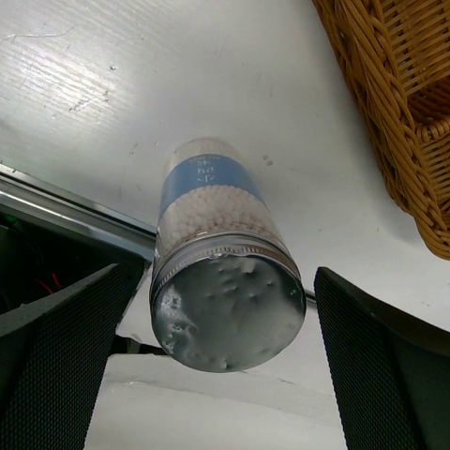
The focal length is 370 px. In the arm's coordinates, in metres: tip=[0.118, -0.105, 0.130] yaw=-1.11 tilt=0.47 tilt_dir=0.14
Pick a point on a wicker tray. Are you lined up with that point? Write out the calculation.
Wicker tray: at (438, 70)
Spot straight below the gripper: (217, 271)
Error right in the image ≈ 0.158 m
Error up in the image ≈ 0.073 m
Image right, in the arm's axes = (cos(yaw), sin(yaw)) = (cos(-1.11), sin(-1.11)) = (0.445, -0.896)
Image up, in the arm's axes = (-sin(yaw), cos(yaw)) = (0.896, 0.445)
Move = error right × image right + error up × image up = 0.158 × (0.445, -0.896) + 0.073 × (0.896, 0.445) = (0.136, -0.109) m
Goal = tip + move = (0.118, -0.105) + (0.136, -0.109) = (0.254, -0.214) m
Length of the move = √(0.136² + (-0.109)²) = 0.174 m
Lined up (within 0.02 m)? 0.174 ≥ 0.02, so no
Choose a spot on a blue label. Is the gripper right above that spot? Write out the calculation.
Blue label: at (201, 171)
Spot straight below the gripper: (217, 271)
Error right in the image ≈ -0.002 m
Error up in the image ≈ 0.025 m
Image right, in the arm's axes = (cos(yaw), sin(yaw)) = (cos(-1.11), sin(-1.11)) = (0.445, -0.896)
Image up, in the arm's axes = (-sin(yaw), cos(yaw)) = (0.896, 0.445)
Move = error right × image right + error up × image up = -0.002 × (0.445, -0.896) + 0.025 × (0.896, 0.445) = (0.022, 0.013) m
Goal = tip + move = (0.118, -0.105) + (0.022, 0.013) = (0.140, -0.092) m
Length of the move = √(0.022² + 0.013²) = 0.026 m
Lined up (within 0.02 m)? 0.026 ≥ 0.02, so no
